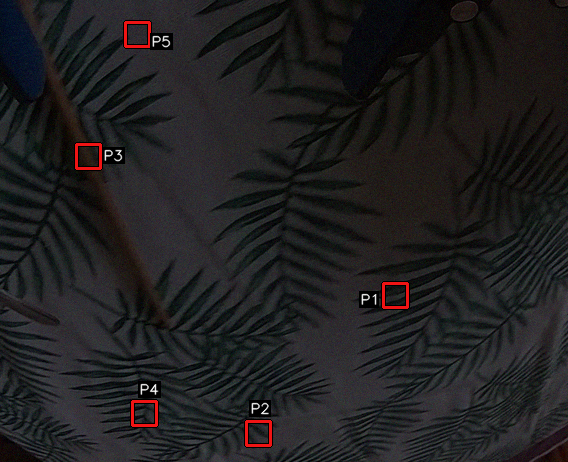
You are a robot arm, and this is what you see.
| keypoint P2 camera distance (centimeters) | 30 |
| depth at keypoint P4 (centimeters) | 27 |
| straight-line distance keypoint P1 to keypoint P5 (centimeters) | 19 |
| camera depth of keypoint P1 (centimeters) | 23 |
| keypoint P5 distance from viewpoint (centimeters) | 14 |
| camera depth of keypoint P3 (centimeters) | 16 |
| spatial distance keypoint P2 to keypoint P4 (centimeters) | 9 |
